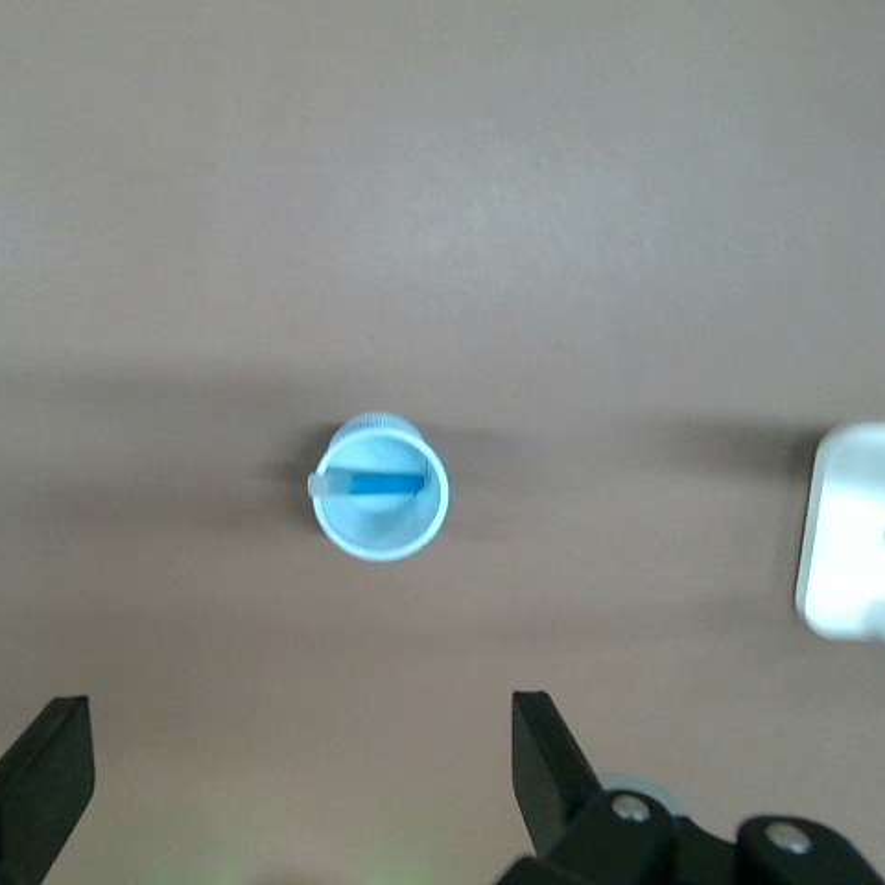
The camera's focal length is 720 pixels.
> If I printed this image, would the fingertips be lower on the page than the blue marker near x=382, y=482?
Yes.
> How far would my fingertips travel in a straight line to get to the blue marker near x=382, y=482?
Straight-line range from the fingertips to the blue marker near x=382, y=482: 15.2 inches.
